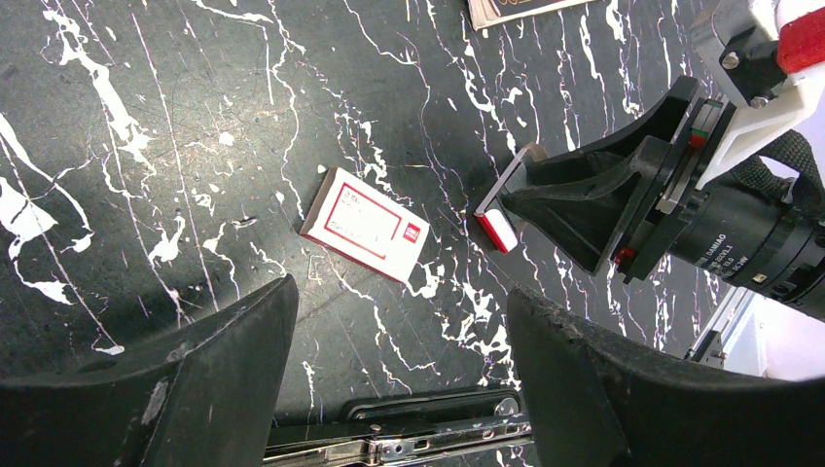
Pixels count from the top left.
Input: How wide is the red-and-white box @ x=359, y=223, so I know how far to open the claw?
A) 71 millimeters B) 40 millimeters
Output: B
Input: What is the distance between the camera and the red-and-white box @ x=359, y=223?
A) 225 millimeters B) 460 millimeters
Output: A
